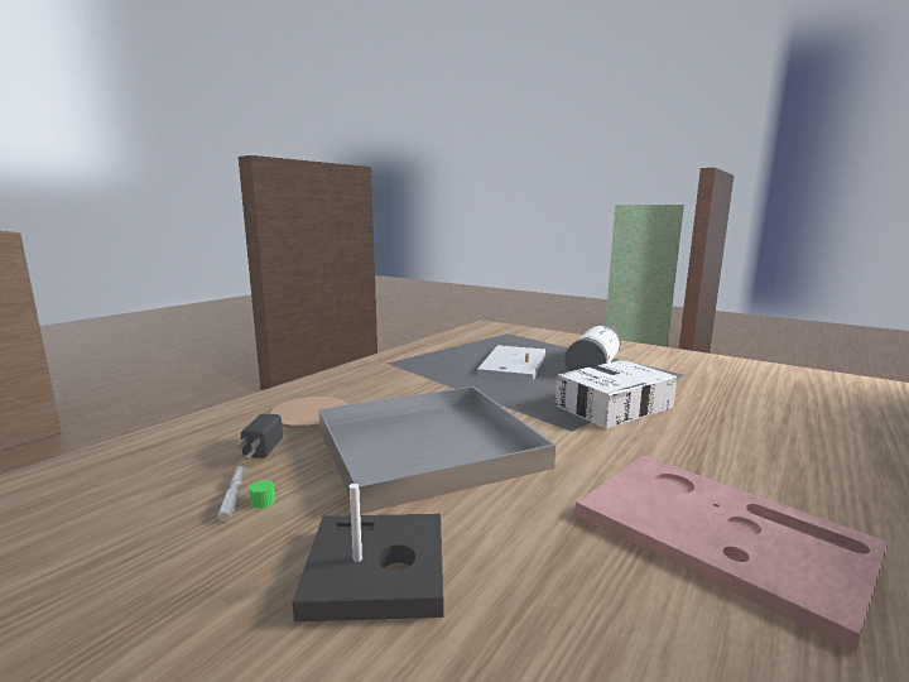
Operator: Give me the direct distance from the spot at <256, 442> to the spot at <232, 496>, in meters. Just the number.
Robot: 0.076
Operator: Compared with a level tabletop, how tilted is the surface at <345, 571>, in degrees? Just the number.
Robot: 0
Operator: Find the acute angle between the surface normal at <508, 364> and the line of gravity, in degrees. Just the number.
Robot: 2
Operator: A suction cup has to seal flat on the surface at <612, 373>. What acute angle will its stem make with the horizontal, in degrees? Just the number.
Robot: 90
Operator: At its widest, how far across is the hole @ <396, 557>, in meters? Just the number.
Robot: 0.025
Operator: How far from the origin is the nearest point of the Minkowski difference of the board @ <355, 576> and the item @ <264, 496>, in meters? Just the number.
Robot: 0.063
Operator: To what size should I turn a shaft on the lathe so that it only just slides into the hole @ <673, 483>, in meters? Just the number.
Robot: 0.032
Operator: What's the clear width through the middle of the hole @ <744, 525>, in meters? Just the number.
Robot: 0.022
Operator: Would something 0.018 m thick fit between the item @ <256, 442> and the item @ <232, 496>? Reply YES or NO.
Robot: NO.
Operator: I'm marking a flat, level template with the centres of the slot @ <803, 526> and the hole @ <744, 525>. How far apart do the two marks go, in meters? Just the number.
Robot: 0.043
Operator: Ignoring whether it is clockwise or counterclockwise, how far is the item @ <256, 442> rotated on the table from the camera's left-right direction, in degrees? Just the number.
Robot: 87
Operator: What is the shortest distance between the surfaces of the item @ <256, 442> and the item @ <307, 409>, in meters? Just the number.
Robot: 0.028
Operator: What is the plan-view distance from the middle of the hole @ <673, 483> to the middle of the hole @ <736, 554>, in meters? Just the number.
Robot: 0.091
